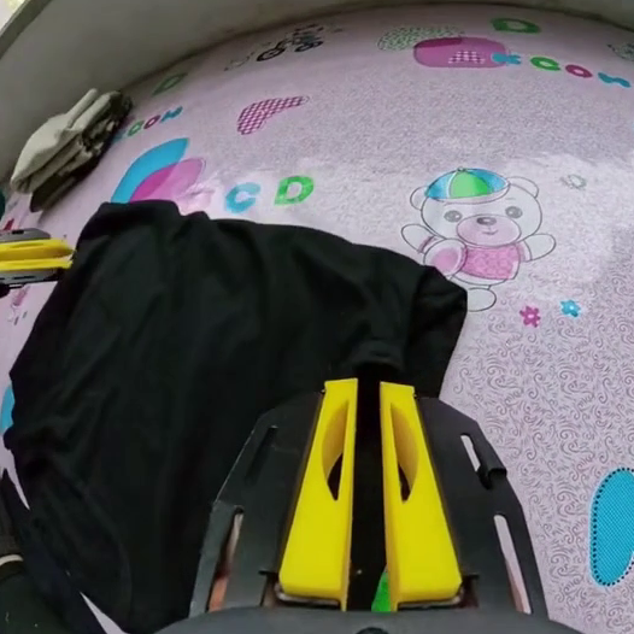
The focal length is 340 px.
- I need to know if the point at column 354, row 152 is closer than 200 millimeters to the camera.
= nope
- What's the range from the camera to the point at column 89, row 539? Give it in mm. Leave out the unit.
= 263
- nearer the camera? the point at column 192, row 213 or the point at column 354, row 78
= point at column 192, row 213
- Which of the point at column 550, row 475 and the point at column 293, row 242 is the camera farther from?
= point at column 293, row 242
- If I'm looking through this camera, how far away is the point at column 315, row 135? Give it in mm. Leave out the unit.
= 408
- Estimate, in the real 3D scene, the distance from the point at column 192, row 213 to the point at column 89, row 539. Give it in mm. Leave out the unit.
= 371
